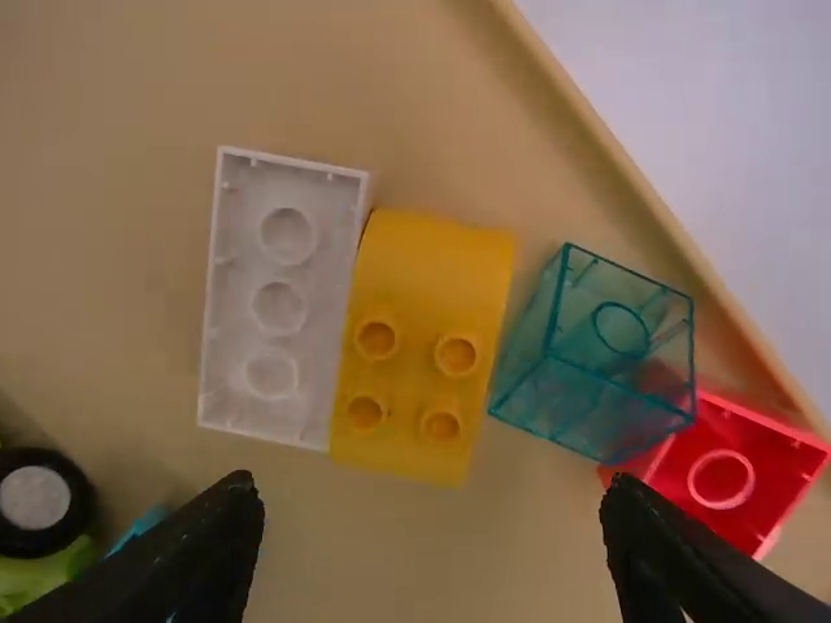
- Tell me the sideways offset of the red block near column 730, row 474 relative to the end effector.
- 2.5 inches right
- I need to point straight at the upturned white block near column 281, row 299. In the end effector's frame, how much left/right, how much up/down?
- 1.3 inches left / 1.1 inches up
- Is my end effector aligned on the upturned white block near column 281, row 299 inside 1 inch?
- No
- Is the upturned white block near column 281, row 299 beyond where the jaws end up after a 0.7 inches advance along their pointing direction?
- Yes
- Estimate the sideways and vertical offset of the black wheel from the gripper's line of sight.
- 3.9 inches left / 1.0 inches down
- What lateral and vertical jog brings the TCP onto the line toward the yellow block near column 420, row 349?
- 0.1 inches left / 0.9 inches up
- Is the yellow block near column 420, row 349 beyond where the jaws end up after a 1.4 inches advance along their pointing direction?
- No
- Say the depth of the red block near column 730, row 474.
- 4.2 inches
